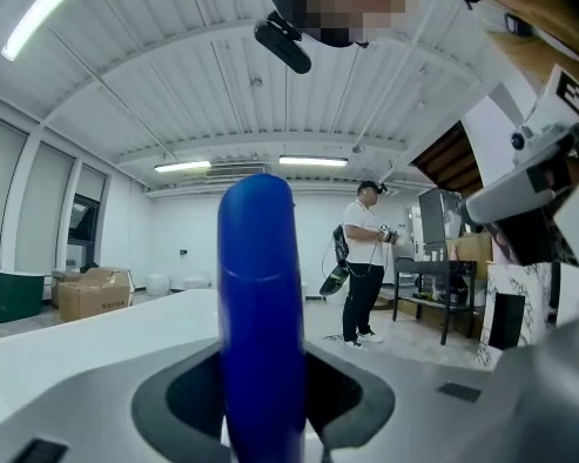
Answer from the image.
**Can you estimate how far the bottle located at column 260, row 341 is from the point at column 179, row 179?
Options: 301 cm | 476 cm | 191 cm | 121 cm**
476 cm

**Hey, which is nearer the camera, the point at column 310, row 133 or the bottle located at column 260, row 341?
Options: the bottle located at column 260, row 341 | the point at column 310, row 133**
the bottle located at column 260, row 341

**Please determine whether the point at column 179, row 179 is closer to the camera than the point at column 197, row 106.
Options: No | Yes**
No

